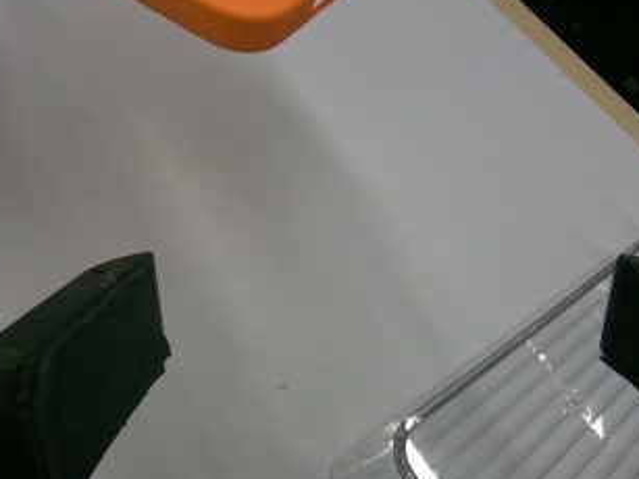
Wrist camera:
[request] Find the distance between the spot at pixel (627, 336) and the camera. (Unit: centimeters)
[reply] Approximately 8.0 centimeters.
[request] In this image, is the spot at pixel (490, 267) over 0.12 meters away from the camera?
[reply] Yes.
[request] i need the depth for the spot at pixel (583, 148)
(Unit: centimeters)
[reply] Approximately 35.3 centimeters.
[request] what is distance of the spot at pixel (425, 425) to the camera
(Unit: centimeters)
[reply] Approximately 20.0 centimeters.
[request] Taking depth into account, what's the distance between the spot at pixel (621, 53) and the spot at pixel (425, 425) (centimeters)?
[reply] Approximately 177.6 centimeters.
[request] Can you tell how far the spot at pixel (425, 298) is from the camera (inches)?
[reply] Approximately 9.4 inches.
